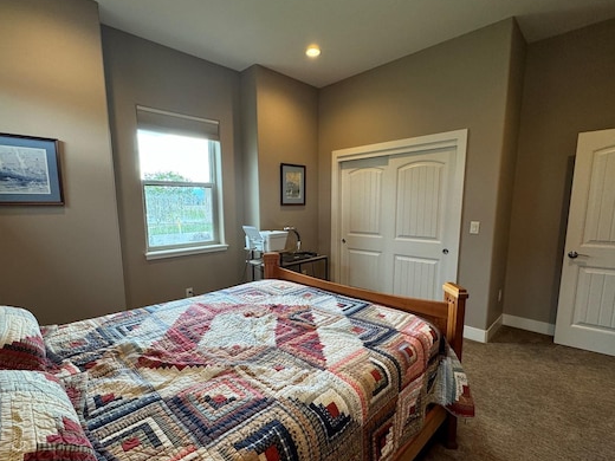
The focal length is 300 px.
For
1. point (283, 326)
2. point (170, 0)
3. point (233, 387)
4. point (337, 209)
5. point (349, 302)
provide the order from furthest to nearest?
1. point (337, 209)
2. point (170, 0)
3. point (349, 302)
4. point (283, 326)
5. point (233, 387)

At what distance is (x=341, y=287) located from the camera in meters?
2.13

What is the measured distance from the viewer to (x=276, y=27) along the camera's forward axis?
277cm

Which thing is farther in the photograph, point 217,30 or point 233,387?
point 217,30

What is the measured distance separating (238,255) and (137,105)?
74.1 inches

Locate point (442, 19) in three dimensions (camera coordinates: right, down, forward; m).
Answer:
(1.12, -1.77, 2.77)

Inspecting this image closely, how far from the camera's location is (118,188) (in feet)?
8.83

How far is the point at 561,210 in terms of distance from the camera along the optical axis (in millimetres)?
3112

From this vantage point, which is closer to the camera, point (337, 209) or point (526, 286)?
point (526, 286)

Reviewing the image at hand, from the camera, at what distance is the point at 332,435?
0.93 meters

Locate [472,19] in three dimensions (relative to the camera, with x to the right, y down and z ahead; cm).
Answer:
(137, -177, 279)

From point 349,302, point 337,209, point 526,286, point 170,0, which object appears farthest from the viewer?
point 337,209

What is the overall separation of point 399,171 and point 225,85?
7.23ft

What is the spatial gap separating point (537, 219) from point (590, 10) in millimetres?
1725

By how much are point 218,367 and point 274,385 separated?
0.26 m

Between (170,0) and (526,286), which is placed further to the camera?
(526,286)

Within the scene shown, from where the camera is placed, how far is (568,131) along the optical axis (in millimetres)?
3051

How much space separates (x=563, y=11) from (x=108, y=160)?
3896mm

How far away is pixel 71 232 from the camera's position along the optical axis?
222cm

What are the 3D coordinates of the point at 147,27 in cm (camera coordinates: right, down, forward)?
(-143, -178, 266)

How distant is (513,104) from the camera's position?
305cm

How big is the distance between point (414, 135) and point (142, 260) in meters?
3.10

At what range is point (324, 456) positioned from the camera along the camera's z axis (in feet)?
2.94
